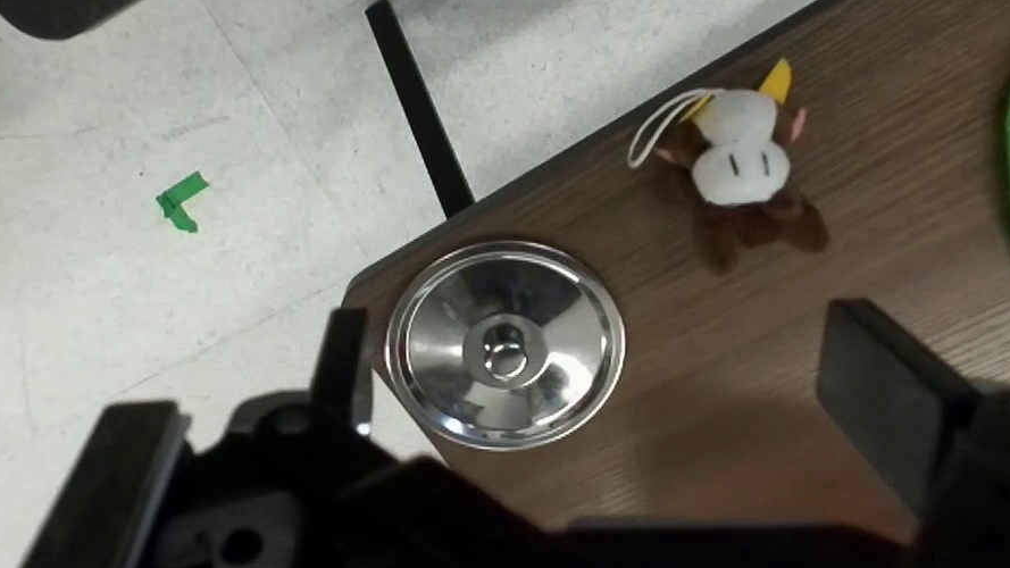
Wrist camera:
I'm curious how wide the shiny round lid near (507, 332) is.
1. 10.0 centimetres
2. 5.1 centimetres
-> 1
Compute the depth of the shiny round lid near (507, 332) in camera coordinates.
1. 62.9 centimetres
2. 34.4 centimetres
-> 2
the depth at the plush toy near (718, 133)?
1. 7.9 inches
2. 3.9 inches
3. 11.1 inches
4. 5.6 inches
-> 3
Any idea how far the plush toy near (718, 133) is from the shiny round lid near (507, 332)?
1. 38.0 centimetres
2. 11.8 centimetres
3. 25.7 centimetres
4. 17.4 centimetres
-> 2
